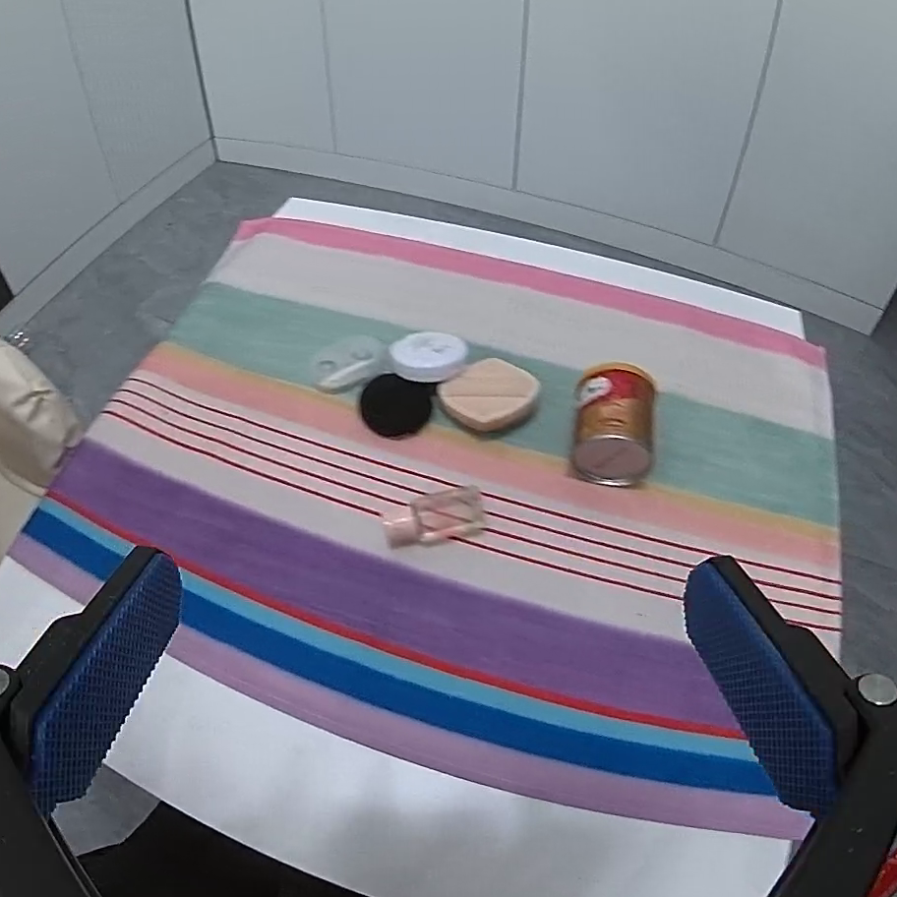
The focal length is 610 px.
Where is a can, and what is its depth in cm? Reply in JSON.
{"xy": [611, 422], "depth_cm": 36.1}
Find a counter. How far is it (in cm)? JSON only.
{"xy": [427, 825], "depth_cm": 25.2}
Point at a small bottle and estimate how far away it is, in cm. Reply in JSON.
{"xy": [437, 520], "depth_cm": 36.7}
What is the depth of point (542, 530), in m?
0.368
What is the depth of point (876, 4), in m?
0.668
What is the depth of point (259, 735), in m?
0.283
